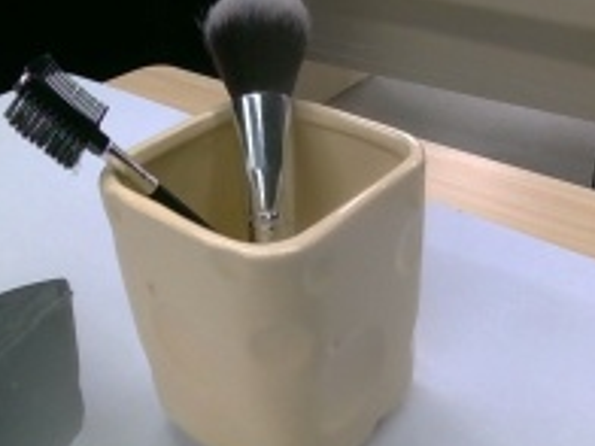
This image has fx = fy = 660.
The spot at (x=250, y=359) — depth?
Estimated at 18.4 cm.
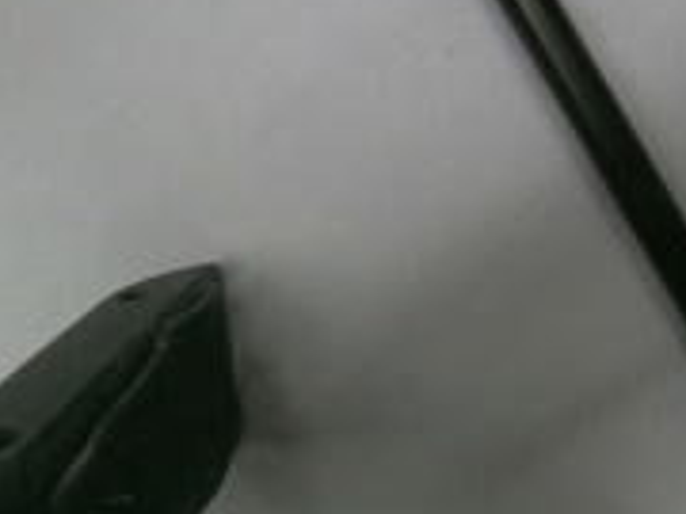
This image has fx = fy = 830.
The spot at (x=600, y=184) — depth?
Estimated at 9.0 cm.
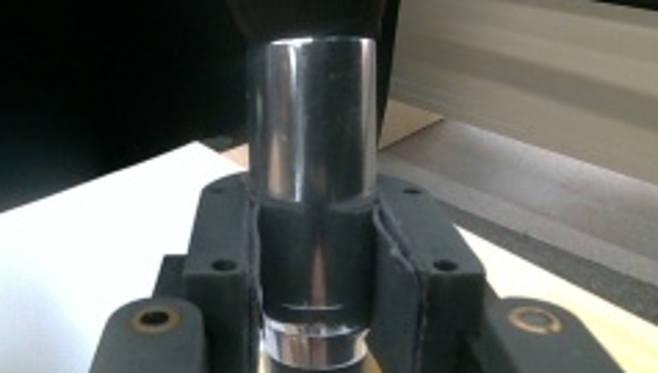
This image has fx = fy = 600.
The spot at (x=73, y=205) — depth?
Estimated at 51.1 cm.
